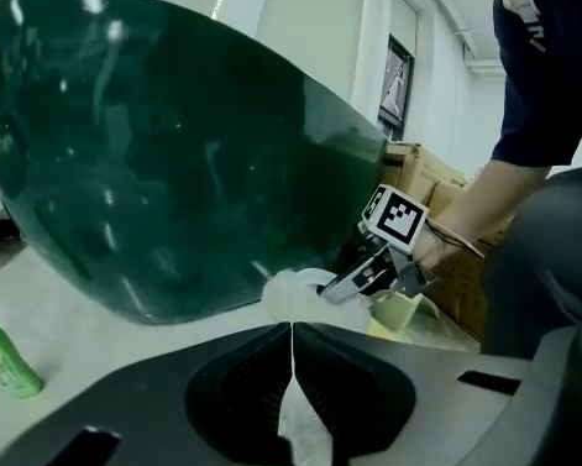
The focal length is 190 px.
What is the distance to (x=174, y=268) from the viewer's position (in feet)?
0.971

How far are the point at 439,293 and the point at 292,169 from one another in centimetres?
72.9

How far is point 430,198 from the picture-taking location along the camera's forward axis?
0.623 meters

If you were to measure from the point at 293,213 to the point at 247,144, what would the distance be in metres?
0.179

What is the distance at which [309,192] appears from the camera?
15.71 inches

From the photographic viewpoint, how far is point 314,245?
1.702 feet

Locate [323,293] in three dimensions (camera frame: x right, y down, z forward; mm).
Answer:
(47, 89, 265)

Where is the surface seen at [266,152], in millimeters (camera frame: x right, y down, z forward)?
(-40, -132, 289)

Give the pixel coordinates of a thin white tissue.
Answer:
(305, 435)

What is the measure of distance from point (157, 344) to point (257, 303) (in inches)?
10.56

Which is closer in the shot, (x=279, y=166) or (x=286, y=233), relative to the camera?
(x=279, y=166)

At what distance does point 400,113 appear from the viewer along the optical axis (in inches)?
61.47

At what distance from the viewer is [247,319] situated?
43.8 cm

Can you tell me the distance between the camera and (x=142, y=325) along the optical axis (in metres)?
0.340

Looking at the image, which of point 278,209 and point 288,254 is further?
point 288,254

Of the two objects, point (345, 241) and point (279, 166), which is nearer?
point (279, 166)

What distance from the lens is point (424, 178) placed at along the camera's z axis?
1.865 feet

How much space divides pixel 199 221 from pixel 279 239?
18.3 centimetres
